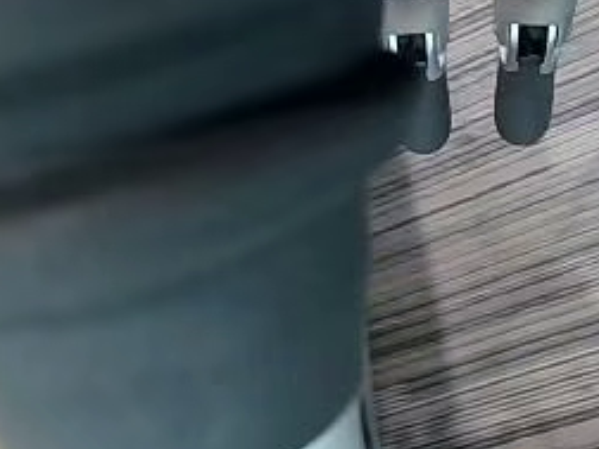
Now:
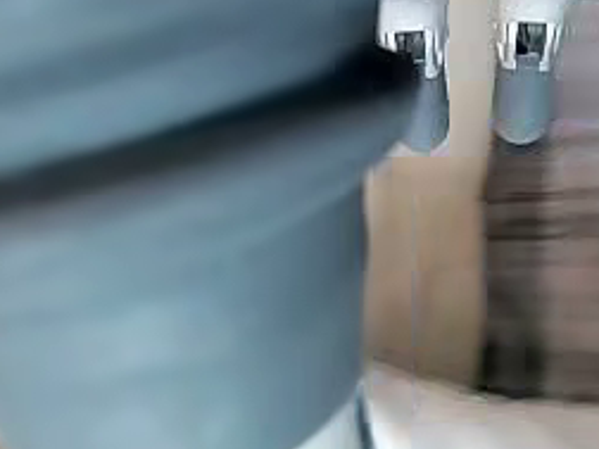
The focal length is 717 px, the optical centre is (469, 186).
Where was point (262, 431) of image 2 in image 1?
on the gripper
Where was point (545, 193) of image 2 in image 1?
out of view
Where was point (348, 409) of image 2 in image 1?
on the gripper
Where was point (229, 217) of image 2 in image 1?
on the gripper
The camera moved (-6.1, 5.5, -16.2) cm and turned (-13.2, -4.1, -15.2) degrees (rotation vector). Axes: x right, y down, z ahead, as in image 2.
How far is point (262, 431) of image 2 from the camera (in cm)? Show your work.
In image 1: it moves with the camera, so can't triangulate
Depth by eye ≈ 6.6 cm
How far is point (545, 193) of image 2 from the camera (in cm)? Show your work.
In image 1: out of view, so can't triangulate
Depth by eye ≈ 64.5 cm
